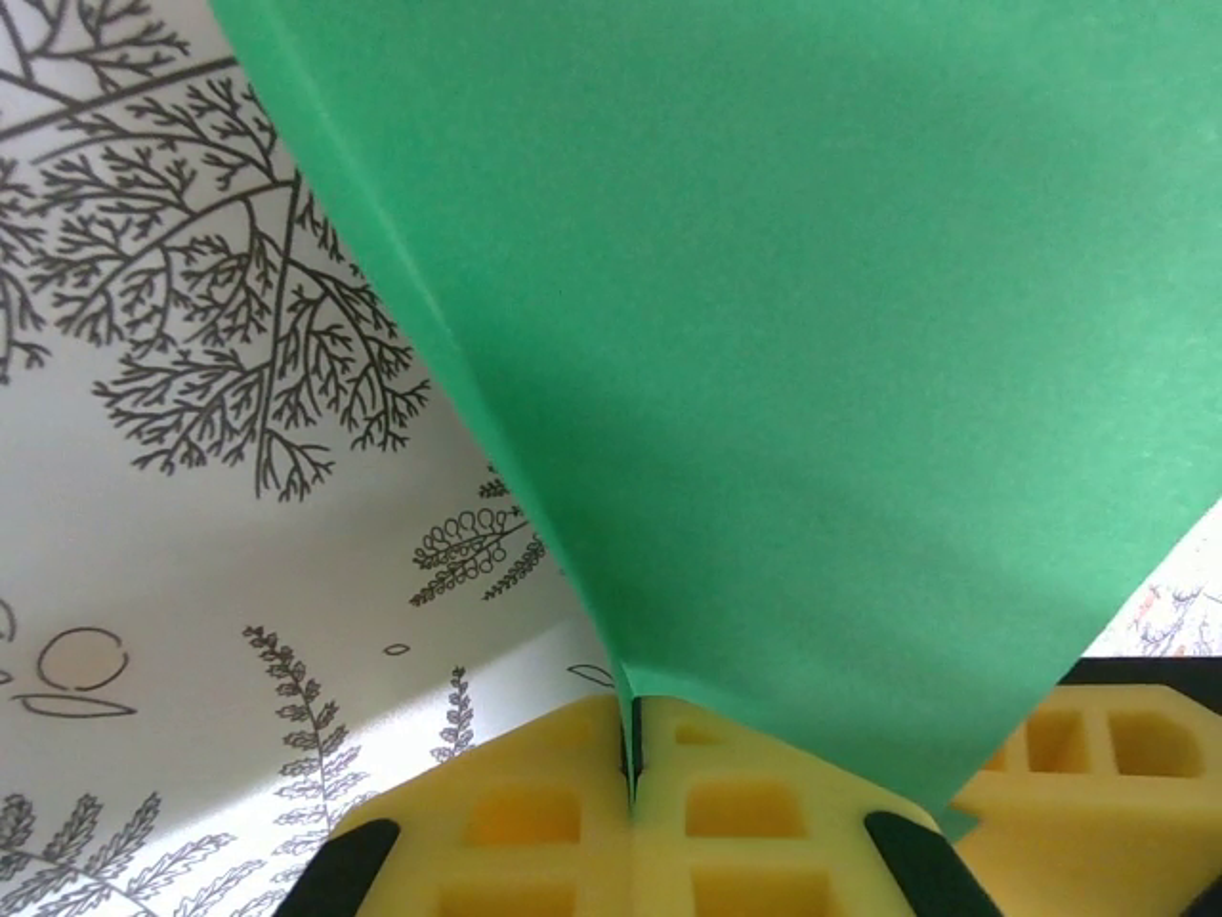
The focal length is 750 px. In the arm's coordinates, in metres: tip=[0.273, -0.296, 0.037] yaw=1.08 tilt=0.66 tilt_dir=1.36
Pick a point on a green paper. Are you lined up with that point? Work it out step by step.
Green paper: pixel (812, 304)
Going straight down, the gripper lands at: (541, 658)
Gap right in the picture ≈ 0.020 m
Gap up in the picture ≈ 0.053 m
Picture right, in the arm's axes = (cos(yaw), sin(yaw)) = (cos(1.08), sin(1.08)) = (0.471, 0.882)
Picture up, in the arm's axes = (-sin(yaw), cos(yaw)) = (-0.882, 0.471)
Move = gap right × picture right + gap up × picture up = 0.020 × (0.471, 0.882) + 0.053 × (-0.882, 0.471) = (-0.037, 0.043) m
Goal = tip + move = (0.273, -0.296) + (-0.037, 0.043) = (0.236, -0.253) m
Length of the move = √((-0.037)² + 0.043²) = 0.057 m
Lined up (within 0.02 m)? 0.057 ≥ 0.02, so no
